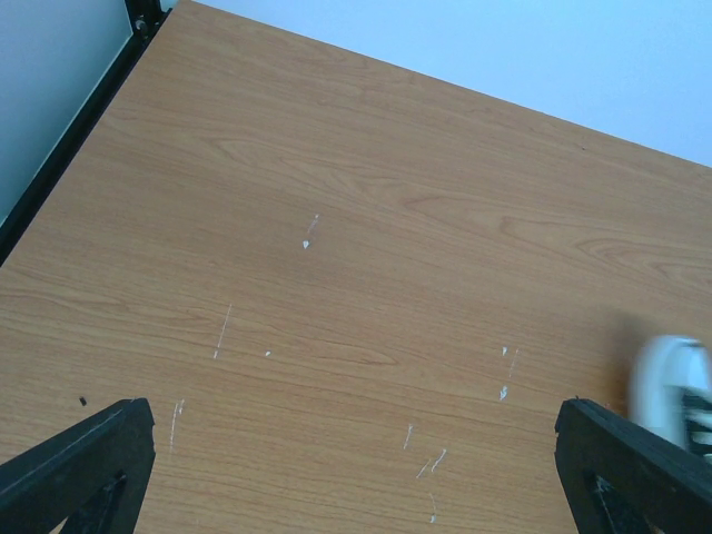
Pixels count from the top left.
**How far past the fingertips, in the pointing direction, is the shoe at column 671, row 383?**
About 8.6 in.

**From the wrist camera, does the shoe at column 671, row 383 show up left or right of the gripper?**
Right.

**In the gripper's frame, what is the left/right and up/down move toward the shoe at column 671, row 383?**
10.5 in to the right / 6.7 in down.

